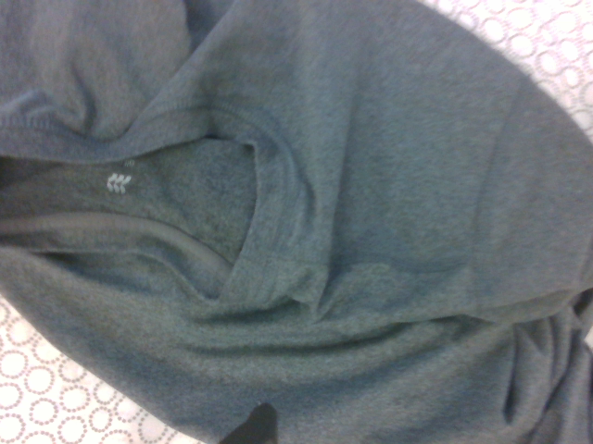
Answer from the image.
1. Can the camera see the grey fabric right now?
Yes
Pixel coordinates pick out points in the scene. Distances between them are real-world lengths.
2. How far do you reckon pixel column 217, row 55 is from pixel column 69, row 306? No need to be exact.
15 centimetres
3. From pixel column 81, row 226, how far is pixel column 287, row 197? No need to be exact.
11 centimetres
